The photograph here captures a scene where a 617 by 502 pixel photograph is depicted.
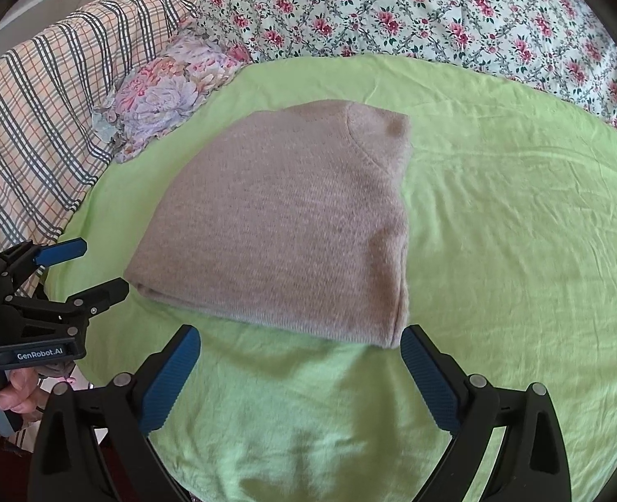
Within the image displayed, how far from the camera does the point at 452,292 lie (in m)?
0.169

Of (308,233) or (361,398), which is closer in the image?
(361,398)

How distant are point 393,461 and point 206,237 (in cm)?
20.3

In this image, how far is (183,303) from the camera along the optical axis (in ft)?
0.607

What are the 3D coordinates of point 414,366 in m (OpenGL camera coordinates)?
(0.044, -0.047, -0.090)

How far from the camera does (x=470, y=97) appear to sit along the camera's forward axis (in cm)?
31.1

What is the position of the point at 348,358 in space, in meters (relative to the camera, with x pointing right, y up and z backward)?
(0.028, -0.074, -0.163)

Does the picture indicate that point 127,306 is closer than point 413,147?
Yes

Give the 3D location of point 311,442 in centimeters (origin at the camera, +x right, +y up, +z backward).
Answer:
(0.3, -12.2, -12.8)

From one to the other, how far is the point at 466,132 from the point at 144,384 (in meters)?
0.432

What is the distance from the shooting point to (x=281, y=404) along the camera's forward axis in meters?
0.145

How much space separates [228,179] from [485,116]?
1.310 ft

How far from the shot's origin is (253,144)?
0.783 ft

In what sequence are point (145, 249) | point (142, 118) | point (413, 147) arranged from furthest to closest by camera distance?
point (142, 118) → point (413, 147) → point (145, 249)

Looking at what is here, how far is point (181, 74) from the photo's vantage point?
47.6 cm

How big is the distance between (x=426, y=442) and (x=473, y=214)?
0.204m

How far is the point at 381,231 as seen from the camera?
0.558ft

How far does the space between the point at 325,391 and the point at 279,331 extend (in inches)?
2.24

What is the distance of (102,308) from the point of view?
0.128m

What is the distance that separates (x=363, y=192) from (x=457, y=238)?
10.0 cm

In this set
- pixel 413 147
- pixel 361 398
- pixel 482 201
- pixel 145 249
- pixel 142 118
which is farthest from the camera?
pixel 142 118

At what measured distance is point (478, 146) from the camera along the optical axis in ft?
0.907

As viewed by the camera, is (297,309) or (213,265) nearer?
(297,309)
